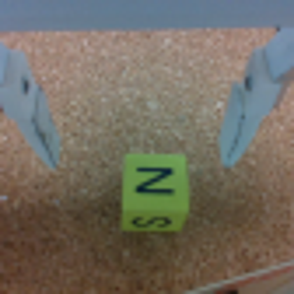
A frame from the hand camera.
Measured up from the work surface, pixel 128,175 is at 3.4 centimetres.
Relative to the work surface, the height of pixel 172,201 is 3.4 centimetres.
